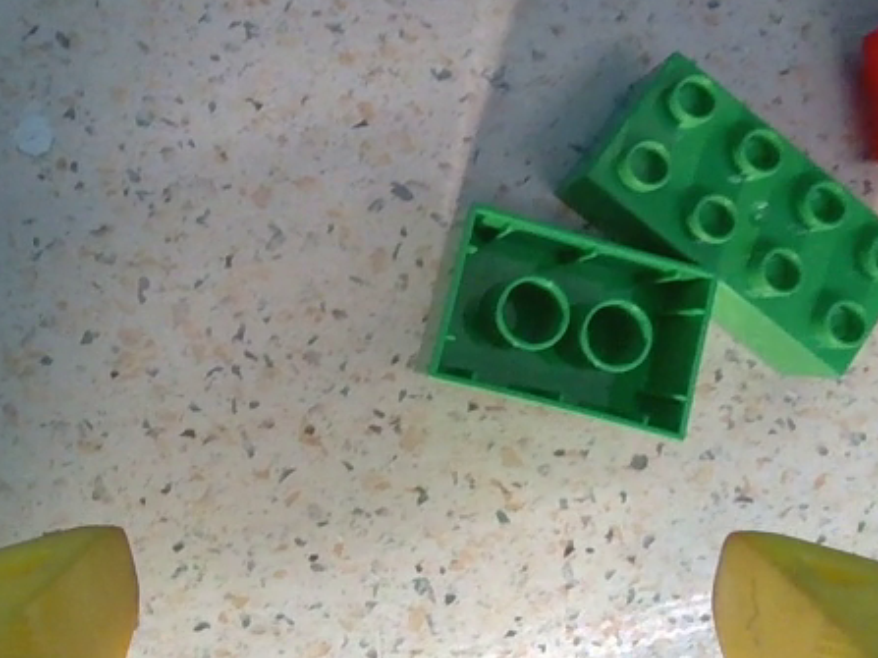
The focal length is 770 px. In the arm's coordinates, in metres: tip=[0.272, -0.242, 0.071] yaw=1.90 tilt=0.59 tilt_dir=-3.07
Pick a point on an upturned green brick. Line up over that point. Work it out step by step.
Upturned green brick: pixel (570, 323)
Going straight down, the gripper lands at: (375, 494)
Gap right in the picture ≈ 0.033 m
Gap up in the picture ≈ 0.033 m
Picture right, in the arm's axes = (cos(yaw), sin(yaw)) = (cos(1.90), sin(1.90)) = (-0.323, 0.946)
Picture up, in the arm's axes = (-sin(yaw), cos(yaw)) = (-0.946, -0.323)
Move = gap right × picture right + gap up × picture up = 0.033 × (-0.323, 0.946) + 0.033 × (-0.946, -0.323) = (-0.042, 0.021) m
Target = tip + move = (0.272, -0.242) + (-0.042, 0.021) = (0.230, -0.221) m
Length of the move = √((-0.042)² + 0.021²) = 0.047 m
Lined up already (within 0.02 m)? 0.047 ≥ 0.02, so no
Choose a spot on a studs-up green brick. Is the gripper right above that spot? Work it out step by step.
Studs-up green brick: pixel (747, 215)
Going straight down, the gripper lands at: (375, 494)
Gap right in the picture ≈ 0.068 m
Gap up in the picture ≈ 0.053 m
Picture right, in the arm's axes = (cos(yaw), sin(yaw)) = (cos(1.90), sin(1.90)) = (-0.323, 0.946)
Picture up, in the arm's axes = (-sin(yaw), cos(yaw)) = (-0.946, -0.323)
Move = gap right × picture right + gap up × picture up = 0.068 × (-0.323, 0.946) + 0.053 × (-0.946, -0.323) = (-0.072, 0.047) m
Target = tip + move = (0.272, -0.242) + (-0.072, 0.047) = (0.200, -0.195) m
Length of the move = √((-0.072)² + 0.047²) = 0.086 m
Lined up (within 0.02 m)? 0.086 ≥ 0.02, so no
